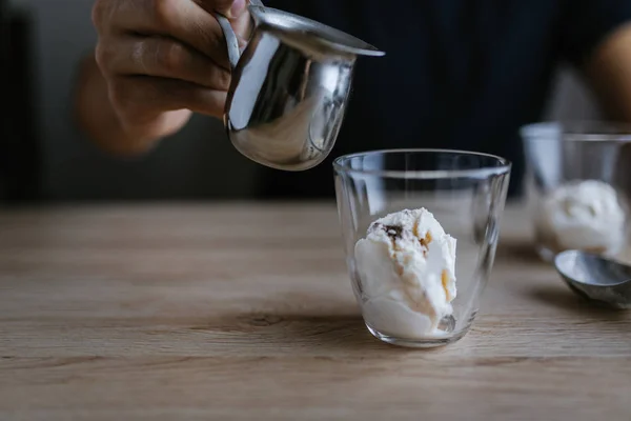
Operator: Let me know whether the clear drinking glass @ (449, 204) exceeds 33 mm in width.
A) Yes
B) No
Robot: A
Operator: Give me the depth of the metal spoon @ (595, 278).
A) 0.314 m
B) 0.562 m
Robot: B
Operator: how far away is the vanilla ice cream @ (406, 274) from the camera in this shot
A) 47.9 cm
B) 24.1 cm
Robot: A
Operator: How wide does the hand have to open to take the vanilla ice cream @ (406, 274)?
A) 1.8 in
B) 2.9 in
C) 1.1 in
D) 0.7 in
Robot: A
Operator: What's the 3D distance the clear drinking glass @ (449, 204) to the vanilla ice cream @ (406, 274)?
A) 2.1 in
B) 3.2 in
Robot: A
